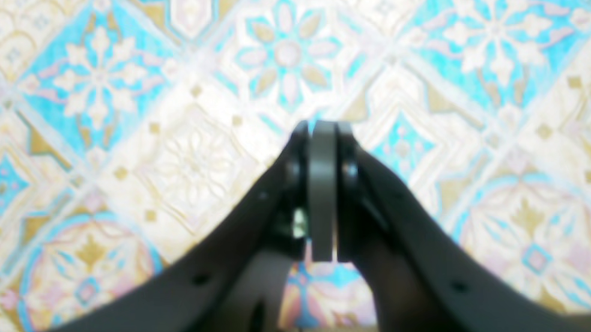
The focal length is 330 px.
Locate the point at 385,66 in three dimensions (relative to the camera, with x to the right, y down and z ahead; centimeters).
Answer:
(5.2, -5.7, 18.5)

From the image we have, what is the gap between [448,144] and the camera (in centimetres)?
17.4

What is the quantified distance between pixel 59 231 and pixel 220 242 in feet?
0.611

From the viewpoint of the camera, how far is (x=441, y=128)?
17.6 cm

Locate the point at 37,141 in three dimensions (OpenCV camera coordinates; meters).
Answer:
(-0.160, -0.015, 0.219)

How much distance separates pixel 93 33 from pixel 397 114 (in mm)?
200

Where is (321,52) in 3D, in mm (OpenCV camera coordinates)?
(16, -67, 194)

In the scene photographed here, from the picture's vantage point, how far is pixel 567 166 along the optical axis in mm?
161

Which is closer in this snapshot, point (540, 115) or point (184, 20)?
point (540, 115)

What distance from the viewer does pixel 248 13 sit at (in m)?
0.206

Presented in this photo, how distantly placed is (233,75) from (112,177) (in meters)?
0.095

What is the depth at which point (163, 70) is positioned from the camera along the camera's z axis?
211 mm

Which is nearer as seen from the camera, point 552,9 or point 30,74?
point 552,9

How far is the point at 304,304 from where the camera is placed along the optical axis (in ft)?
0.582

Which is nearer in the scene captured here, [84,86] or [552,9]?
[552,9]

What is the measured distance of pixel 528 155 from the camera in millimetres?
166

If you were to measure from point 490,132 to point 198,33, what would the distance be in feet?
0.601

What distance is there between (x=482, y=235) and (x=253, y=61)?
0.162 m

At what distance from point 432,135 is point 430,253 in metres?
0.130

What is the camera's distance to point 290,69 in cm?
19.6

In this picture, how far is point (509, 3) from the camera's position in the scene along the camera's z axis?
0.585ft
